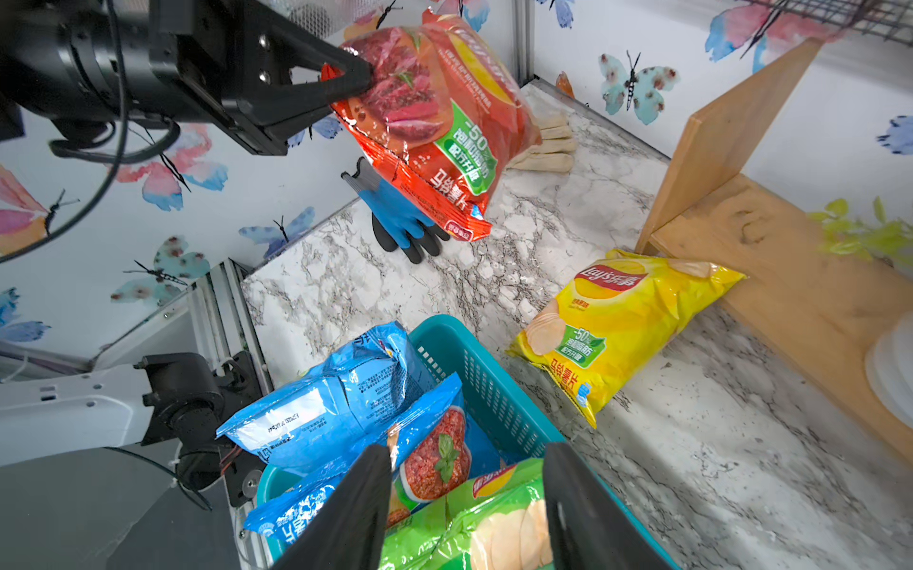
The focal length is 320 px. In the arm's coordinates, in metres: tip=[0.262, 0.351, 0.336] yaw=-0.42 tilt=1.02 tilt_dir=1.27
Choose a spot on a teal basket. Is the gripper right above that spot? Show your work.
Teal basket: at (518, 428)
Where the gripper would land: (498, 479)
Error right in the image ≈ 0.013 m
Error up in the image ≈ 0.047 m
Image right, in the arm's axes = (cos(yaw), sin(yaw)) = (cos(-0.42), sin(-0.42)) = (0.913, -0.408)
Image up, in the arm's axes = (-sin(yaw), cos(yaw)) = (0.408, 0.913)
Move = error right · image right + error up · image up = 0.013 · (0.913, -0.408) + 0.047 · (0.408, 0.913) = (0.031, 0.038) m
Target = tip + move = (0.262, 0.351) + (0.031, 0.038) = (0.293, 0.389) m
Length of the move = √(0.031² + 0.038²) = 0.049 m
Lined up (within 0.02 m)? 0.049 ≥ 0.02, so no
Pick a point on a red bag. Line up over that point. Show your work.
Red bag: at (439, 123)
Where the gripper would land: (498, 479)
Error right in the image ≈ -0.020 m
Error up in the image ≈ 0.197 m
Image right, in the arm's axes = (cos(yaw), sin(yaw)) = (cos(-0.42), sin(-0.42)) = (0.913, -0.408)
Image up, in the arm's axes = (-sin(yaw), cos(yaw)) = (0.408, 0.913)
Move = error right · image right + error up · image up = -0.020 · (0.913, -0.408) + 0.197 · (0.408, 0.913) = (0.062, 0.188) m
Target = tip + move = (0.262, 0.351) + (0.062, 0.188) = (0.324, 0.539) m
Length of the move = √(0.062² + 0.188²) = 0.198 m
Lined up to begin with (within 0.02 m)? 0.198 ≥ 0.02, so no
